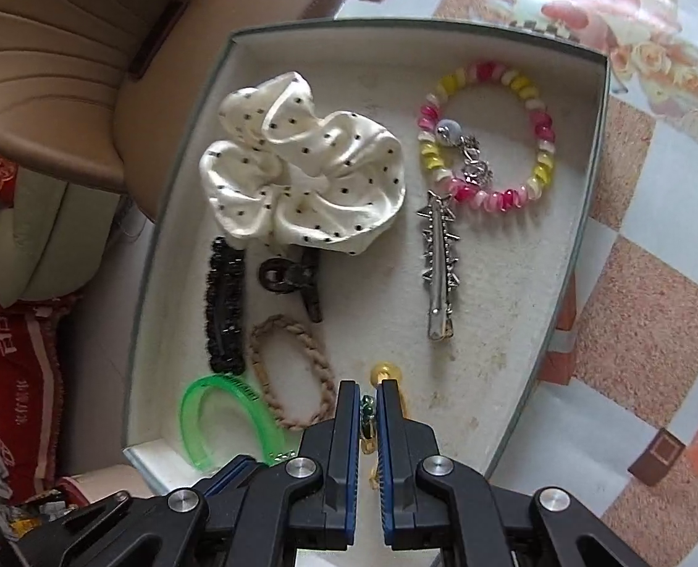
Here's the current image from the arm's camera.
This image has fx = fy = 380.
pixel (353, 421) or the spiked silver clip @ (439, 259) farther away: The spiked silver clip @ (439, 259).
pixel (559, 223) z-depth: 5.4 inches.
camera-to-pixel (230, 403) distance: 8.1 inches.
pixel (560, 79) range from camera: 4.9 inches.
